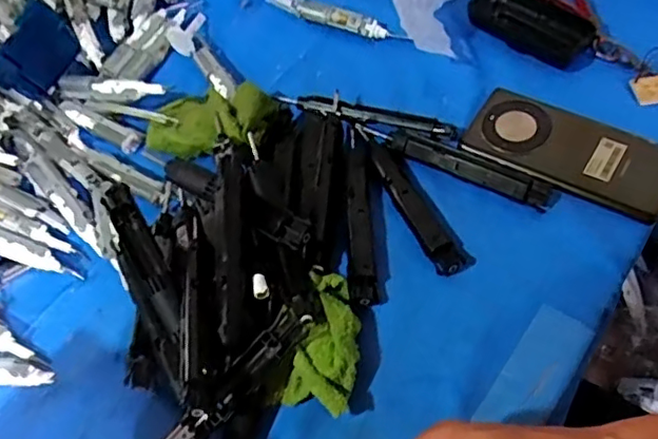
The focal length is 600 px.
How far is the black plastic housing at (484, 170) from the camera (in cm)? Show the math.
Endpoints: (389, 136), (554, 202)
Actual span ≈ 14.0 cm
Apparent span = √((554 − 389)² + (202 − 136)²) = 178 px
Distance from the camera = focal length × actual span / apparent span = 600 × 14.0 / 178 = 47.2 cm
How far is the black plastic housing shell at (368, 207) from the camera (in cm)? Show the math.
Endpoints: (359, 131), (365, 308)
Actual span ≈ 13.6 cm
Apparent span = √((365 − 359)² + (308 − 131)²) = 177 px
Distance from the camera = focal length × actual span / apparent span = 600 × 13.6 / 177 = 46.1 cm
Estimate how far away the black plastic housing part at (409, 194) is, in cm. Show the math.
Endpoints: (358, 128), (459, 273)
Actual span ≈ 13.7 cm
Apparent span = √((459 − 358)² + (273 − 128)²) = 177 px
Distance from the camera = focal length × actual span / apparent span = 600 × 13.7 / 177 = 46.4 cm
